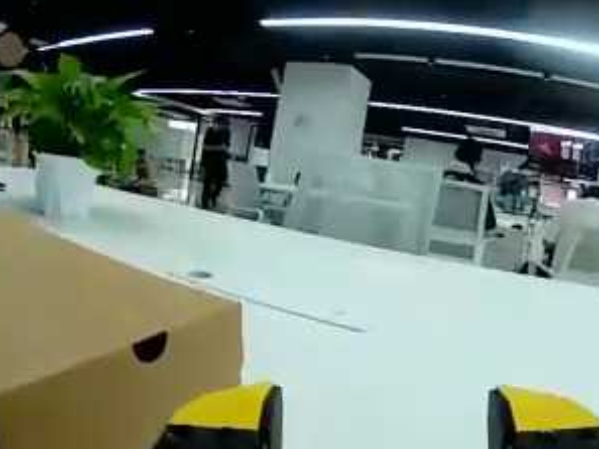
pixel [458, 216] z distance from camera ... 234 centimeters
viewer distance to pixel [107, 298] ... 19 centimeters
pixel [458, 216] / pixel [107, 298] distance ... 238 centimeters
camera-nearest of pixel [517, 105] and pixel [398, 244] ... pixel [398, 244]
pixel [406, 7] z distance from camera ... 340 centimeters
